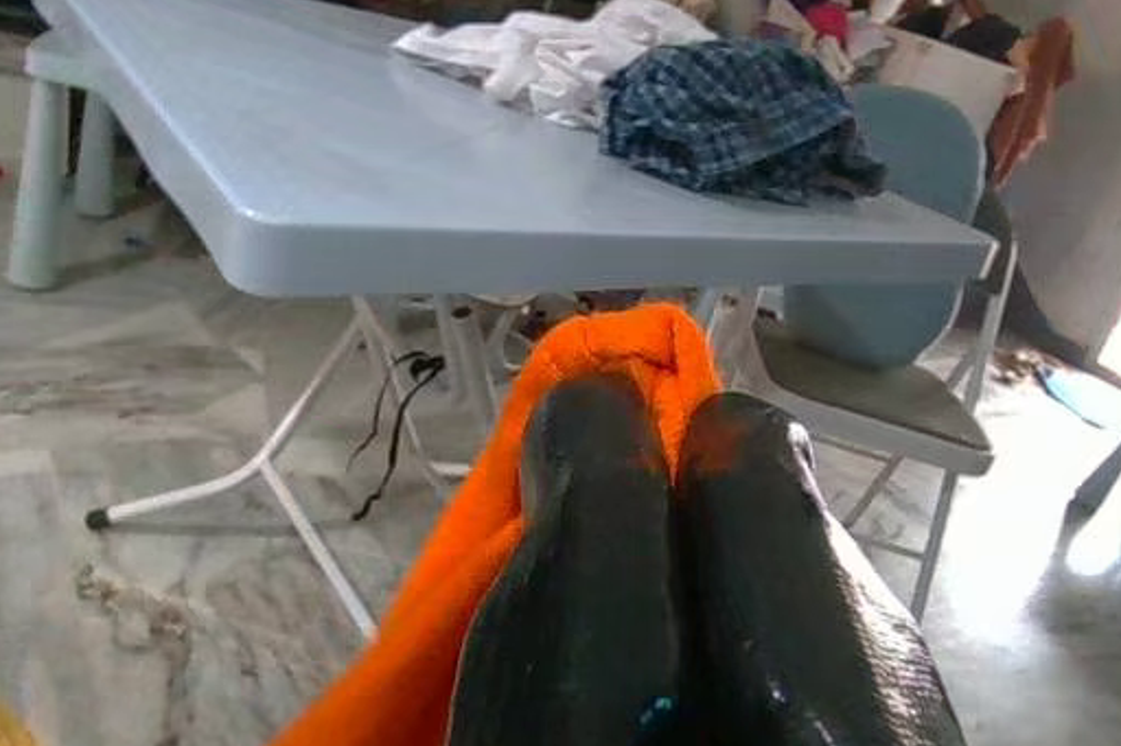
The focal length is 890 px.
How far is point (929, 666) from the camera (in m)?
0.064
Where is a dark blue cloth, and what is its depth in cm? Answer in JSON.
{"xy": [714, 117], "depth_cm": 73.6}
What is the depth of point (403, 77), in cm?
82.5
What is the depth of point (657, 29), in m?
0.844
